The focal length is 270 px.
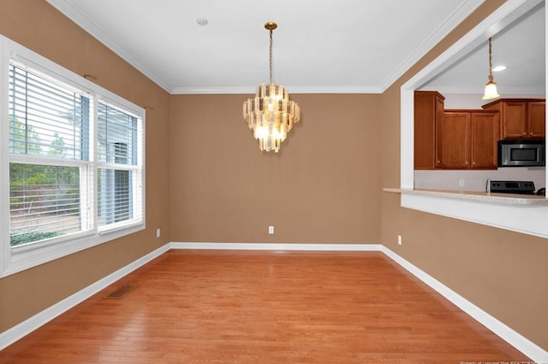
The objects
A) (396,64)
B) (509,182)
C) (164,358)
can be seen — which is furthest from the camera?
(509,182)

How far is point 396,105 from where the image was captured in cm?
413

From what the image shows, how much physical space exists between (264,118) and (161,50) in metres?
1.80

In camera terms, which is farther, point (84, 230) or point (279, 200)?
point (279, 200)

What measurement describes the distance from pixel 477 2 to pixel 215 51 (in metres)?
2.72

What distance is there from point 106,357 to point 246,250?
294 cm

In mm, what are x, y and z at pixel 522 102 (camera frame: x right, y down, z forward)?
(4054, -1306, 4472)

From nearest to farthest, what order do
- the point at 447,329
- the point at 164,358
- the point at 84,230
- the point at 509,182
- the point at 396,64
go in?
1. the point at 164,358
2. the point at 447,329
3. the point at 84,230
4. the point at 396,64
5. the point at 509,182

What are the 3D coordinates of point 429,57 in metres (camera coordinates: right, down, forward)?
(1.83, -1.47, 3.22)

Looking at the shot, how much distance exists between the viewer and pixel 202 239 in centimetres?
485

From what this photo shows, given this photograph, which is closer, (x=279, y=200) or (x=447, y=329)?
(x=447, y=329)

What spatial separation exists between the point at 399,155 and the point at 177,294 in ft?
11.4

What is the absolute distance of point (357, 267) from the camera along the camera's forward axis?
393 centimetres

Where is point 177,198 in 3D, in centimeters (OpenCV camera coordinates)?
(-173, 29, 487)

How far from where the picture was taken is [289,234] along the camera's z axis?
480 cm

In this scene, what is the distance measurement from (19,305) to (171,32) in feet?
9.37

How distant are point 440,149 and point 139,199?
460 cm

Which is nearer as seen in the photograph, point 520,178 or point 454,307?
point 454,307

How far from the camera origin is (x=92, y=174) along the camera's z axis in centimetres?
290

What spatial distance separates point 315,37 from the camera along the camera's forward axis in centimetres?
306

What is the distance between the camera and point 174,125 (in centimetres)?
487

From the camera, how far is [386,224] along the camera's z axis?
454cm

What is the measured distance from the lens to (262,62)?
3.71 m
